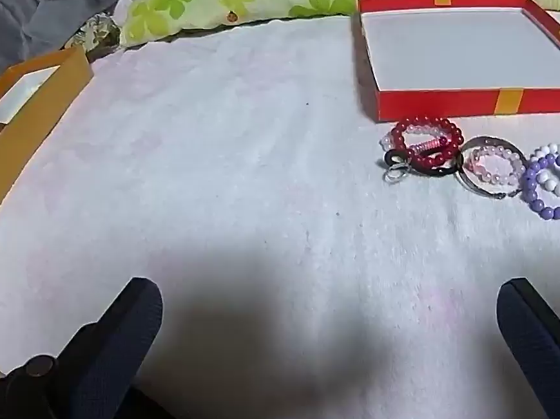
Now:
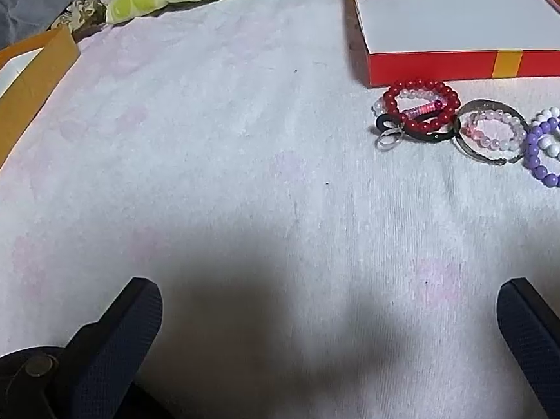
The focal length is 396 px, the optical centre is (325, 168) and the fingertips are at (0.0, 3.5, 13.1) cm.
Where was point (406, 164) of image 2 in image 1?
[412, 197]
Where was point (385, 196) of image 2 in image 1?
[392, 227]
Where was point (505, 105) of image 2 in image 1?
[506, 142]
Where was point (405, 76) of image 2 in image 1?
[412, 112]
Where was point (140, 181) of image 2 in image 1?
[156, 204]
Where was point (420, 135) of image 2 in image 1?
[425, 169]
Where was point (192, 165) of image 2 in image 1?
[208, 192]
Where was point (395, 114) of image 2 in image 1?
[402, 149]
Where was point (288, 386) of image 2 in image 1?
[297, 402]
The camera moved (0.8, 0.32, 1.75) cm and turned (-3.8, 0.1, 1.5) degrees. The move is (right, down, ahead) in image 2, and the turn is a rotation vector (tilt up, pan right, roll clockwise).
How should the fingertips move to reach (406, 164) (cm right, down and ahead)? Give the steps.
Match in image 1: (412, 197)
Lens distortion: small
With the camera's turn undone = (412, 197) rotated by (3.8, -0.1, -1.5) degrees = (411, 168)
Shift in x = 411 - 406 = 5 px, too small to triangulate
Depth by eye: about 27.8 cm
Right of the camera = (x - centre x) * depth / focal length = (406 - 325) * 27.8 / 396 = 5.7 cm
Down from the camera = (y - centre y) * depth / focal length = (164 - 168) * 27.8 / 396 = -0.3 cm
From the fingertips = (right, down, depth) - fingertips = (5.7, -0.3, 27.8) - (0.0, 3.5, 13.1) = (5.7, -3.8, 14.7) cm
Between the fingers? no
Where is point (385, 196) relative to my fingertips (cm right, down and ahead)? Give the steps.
Match in image 1: (392, 227)
Lens distortion: small
With the camera's turn undone = (392, 227) rotated by (3.8, -0.1, -1.5) degrees = (392, 199)
Shift in x = 392 - 385 = 7 px, too small to triangulate
Depth by eye: about 26.3 cm
Right of the camera = (x - centre x) * depth / focal length = (385 - 325) * 26.3 / 396 = 4.0 cm
Down from the camera = (y - centre y) * depth / focal length = (196 - 168) * 26.3 / 396 = 1.9 cm
From the fingertips = (right, down, depth) - fingertips = (4.0, 1.9, 26.3) - (0.0, 3.5, 13.1) = (4.0, -1.6, 13.2) cm
Between the fingers? no
